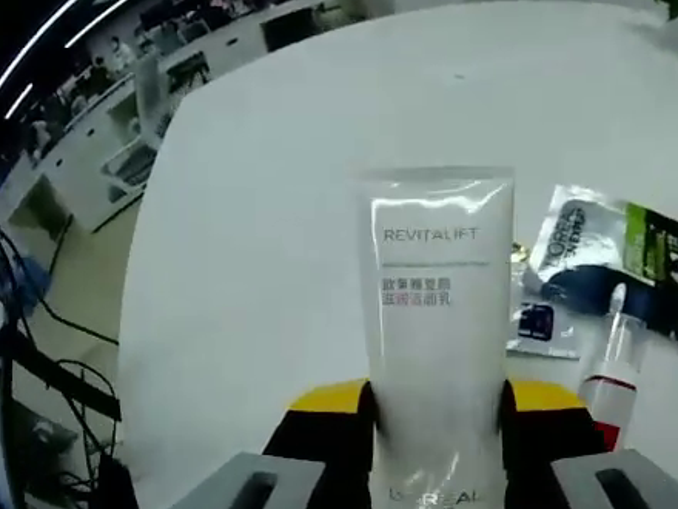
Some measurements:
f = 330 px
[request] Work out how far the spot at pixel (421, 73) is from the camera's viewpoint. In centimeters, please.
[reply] 40.9 centimeters, roughly.
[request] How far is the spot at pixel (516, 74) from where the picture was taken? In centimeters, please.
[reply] It's about 35.2 centimeters away.
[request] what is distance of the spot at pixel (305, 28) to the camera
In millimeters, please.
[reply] The depth is 2530 millimeters.
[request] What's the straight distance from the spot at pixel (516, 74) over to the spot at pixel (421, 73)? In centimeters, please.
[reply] The distance is about 13.8 centimeters.
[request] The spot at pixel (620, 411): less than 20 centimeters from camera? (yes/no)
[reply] yes
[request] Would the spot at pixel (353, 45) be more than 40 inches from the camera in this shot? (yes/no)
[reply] no
